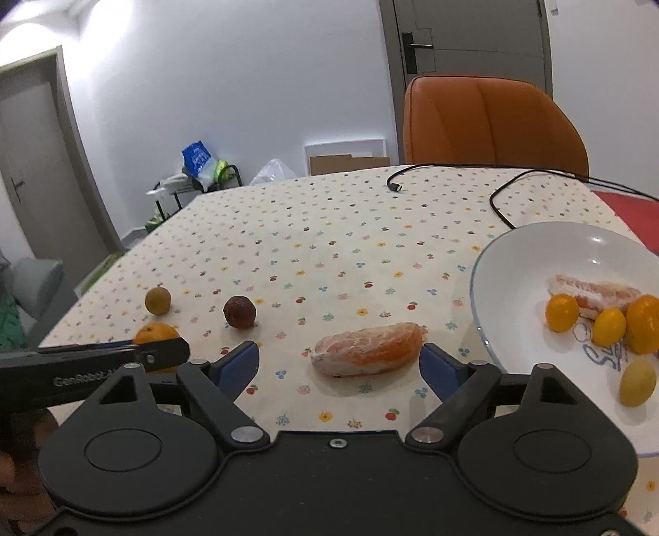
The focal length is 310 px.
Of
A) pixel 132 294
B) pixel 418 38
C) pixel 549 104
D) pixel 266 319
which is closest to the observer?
pixel 266 319

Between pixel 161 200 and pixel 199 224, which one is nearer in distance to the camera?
pixel 199 224

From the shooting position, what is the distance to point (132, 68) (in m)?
1.448

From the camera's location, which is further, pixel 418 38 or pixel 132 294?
pixel 418 38

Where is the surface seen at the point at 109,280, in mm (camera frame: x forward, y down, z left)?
(339, 10, 316)

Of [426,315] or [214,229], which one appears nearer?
[426,315]

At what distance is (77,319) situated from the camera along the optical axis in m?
0.275

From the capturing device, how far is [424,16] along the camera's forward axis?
3.573ft

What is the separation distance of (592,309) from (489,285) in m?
0.084

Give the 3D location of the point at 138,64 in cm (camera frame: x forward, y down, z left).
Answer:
(142.9, -144.9, 139.6)

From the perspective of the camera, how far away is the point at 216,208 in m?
0.469

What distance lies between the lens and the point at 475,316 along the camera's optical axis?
15.2 cm

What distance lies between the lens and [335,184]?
1.508 ft

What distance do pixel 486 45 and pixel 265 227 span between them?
1.551 metres

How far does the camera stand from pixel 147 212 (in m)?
2.190

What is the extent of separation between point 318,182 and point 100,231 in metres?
2.685

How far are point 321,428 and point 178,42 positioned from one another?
7.133 feet

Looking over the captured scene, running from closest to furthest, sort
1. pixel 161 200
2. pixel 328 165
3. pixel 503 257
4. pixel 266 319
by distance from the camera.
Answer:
pixel 503 257 < pixel 266 319 < pixel 328 165 < pixel 161 200

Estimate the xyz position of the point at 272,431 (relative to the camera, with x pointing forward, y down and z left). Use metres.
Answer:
(0.156, 0.090, 0.037)

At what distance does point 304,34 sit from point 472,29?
2.866 ft

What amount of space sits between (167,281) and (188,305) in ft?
0.226

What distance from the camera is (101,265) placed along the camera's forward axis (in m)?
2.126

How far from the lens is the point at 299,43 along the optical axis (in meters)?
1.302
